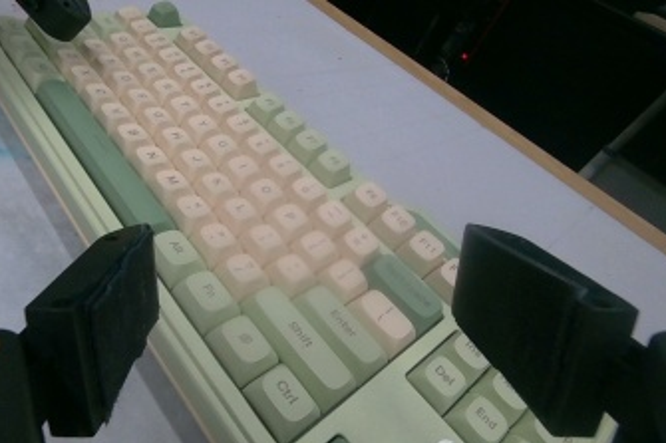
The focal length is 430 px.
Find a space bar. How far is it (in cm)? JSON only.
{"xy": [134, 203], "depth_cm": 18.3}
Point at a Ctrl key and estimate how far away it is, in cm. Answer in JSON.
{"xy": [277, 394], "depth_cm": 14.3}
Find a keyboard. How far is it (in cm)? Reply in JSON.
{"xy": [333, 376], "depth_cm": 15.1}
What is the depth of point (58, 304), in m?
0.07
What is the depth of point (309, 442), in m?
0.14
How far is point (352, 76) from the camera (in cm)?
41.6
